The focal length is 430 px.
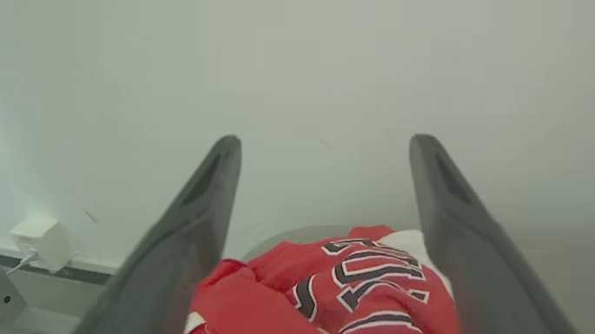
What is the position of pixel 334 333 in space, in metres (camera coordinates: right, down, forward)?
(0.022, 0.094, 0.245)

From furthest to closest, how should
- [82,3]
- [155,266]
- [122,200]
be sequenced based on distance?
[122,200] → [82,3] → [155,266]

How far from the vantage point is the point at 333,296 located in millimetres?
264

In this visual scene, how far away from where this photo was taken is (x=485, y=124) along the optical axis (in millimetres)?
443

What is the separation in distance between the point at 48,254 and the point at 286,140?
57.6cm

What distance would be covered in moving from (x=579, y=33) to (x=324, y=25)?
0.823ft

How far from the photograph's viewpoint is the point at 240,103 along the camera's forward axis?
0.54 meters

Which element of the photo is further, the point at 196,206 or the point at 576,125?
the point at 576,125

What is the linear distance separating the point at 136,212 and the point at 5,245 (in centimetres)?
37.1

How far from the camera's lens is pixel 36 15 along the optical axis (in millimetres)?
588

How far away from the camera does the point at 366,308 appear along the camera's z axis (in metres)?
0.25

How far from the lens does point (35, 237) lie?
2.668ft

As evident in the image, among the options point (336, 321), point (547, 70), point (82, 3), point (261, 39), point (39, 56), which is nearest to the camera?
point (336, 321)

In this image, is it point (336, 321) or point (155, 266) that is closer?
point (155, 266)

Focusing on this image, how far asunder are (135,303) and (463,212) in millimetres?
60

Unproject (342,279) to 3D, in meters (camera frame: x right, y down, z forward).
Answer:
(0.029, 0.072, 0.273)

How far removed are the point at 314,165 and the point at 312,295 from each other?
11.28 inches

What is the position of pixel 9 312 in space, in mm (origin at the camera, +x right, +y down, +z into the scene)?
(-497, 252, 758)

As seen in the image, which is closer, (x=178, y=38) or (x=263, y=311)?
(x=263, y=311)

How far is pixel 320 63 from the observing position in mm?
477

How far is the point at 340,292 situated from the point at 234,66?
34.0 cm

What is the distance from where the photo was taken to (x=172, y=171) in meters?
0.65

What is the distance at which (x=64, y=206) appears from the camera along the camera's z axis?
78.4cm
